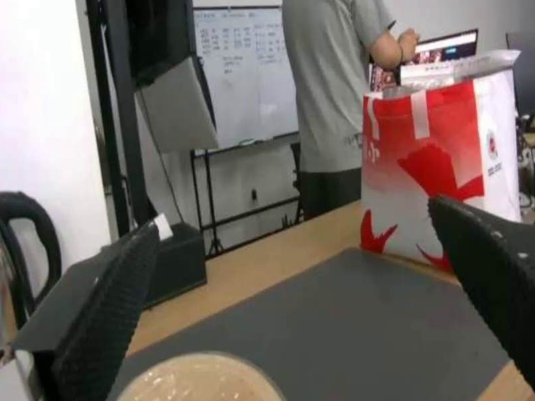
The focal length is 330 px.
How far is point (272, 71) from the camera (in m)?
3.002
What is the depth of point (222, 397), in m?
0.377
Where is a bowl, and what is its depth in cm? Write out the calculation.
Pixel: (202, 392)
Opposite edges: (124, 389), (275, 389)
Size in the image = 275 - 124 = 151 px
True size ~ 17.2 cm
Depth = focal length * true size / size in the image = 330 * 17.2 / 151 = 37.6 cm
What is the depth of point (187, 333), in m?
0.596
